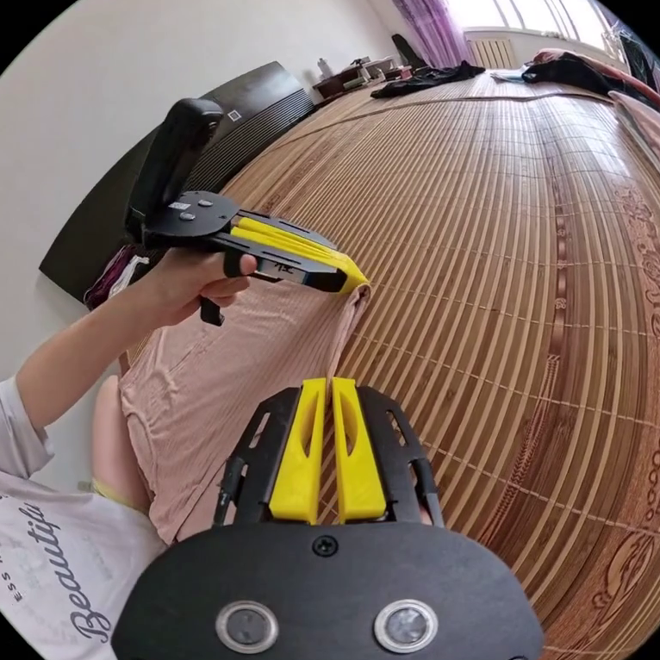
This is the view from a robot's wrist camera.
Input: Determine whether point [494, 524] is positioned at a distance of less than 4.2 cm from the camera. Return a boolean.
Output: false
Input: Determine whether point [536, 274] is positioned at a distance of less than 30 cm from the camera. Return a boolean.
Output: true
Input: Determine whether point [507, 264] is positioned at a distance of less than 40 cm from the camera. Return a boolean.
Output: true
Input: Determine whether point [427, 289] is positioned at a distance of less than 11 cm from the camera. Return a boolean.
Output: false
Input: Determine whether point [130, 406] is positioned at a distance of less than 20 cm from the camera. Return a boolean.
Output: false
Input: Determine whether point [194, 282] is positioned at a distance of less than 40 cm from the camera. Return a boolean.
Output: true
